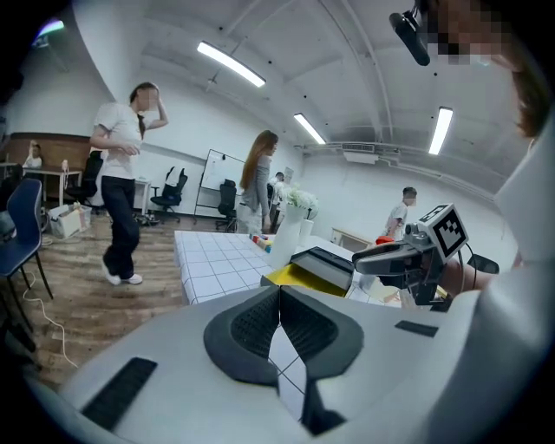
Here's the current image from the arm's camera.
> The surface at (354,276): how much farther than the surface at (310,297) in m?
0.47 metres
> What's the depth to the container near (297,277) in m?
0.43 metres
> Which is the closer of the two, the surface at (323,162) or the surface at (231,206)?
The surface at (231,206)
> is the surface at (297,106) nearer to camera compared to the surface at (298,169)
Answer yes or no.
Yes
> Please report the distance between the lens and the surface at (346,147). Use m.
3.17 metres
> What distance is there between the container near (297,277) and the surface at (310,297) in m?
0.37 metres
